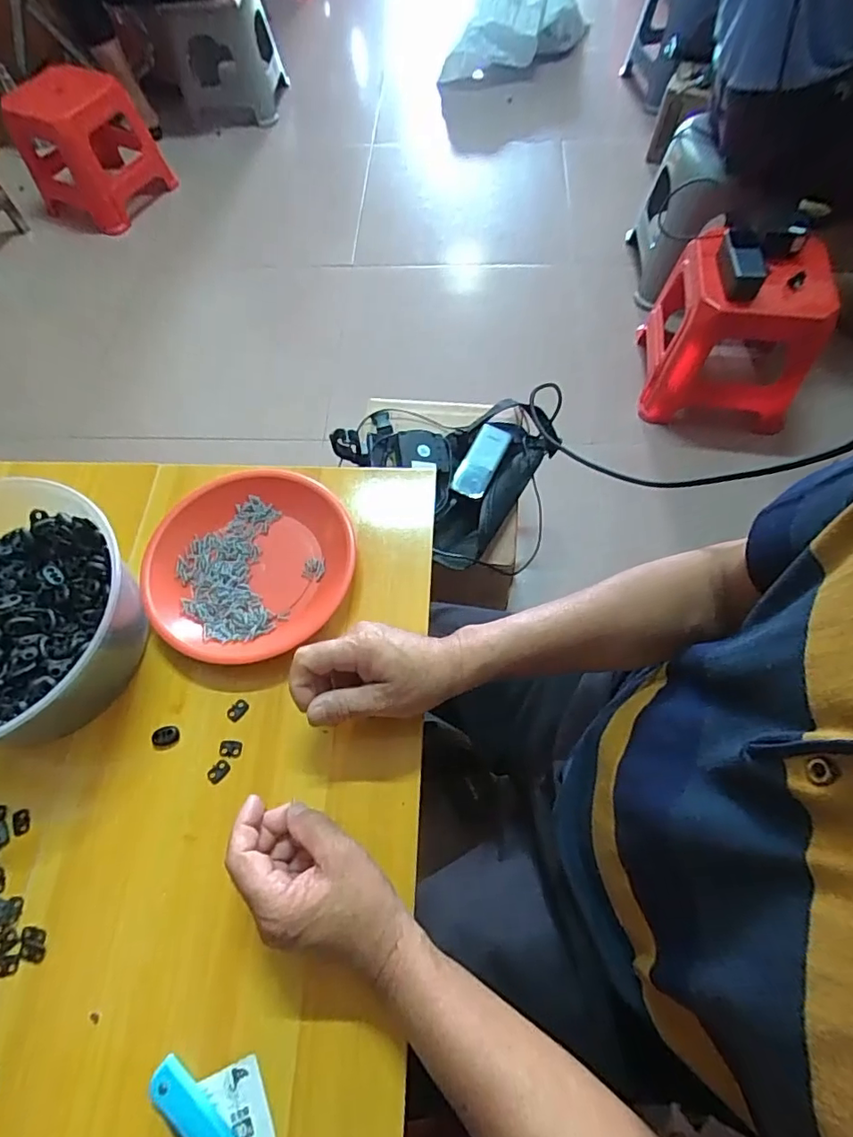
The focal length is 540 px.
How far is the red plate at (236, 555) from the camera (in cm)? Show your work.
Opposite edges: (140, 567), (355, 567)
Real size ~ 20.3 cm
Size in the image = 355 - 140 = 215 px
Distance = focal length * real size / size in the image = 540 * 20.3 / 215 = 51.0 cm
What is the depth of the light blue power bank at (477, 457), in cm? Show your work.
Opposite edges: (499, 425), (462, 496)
Real size ~ 12.4 cm
Size in the image = sqrt((499 - 462)**2 + (496 - 425)**2) = 80 px
Distance = focal length * real size / size in the image = 540 * 12.4 / 80 = 83.7 cm
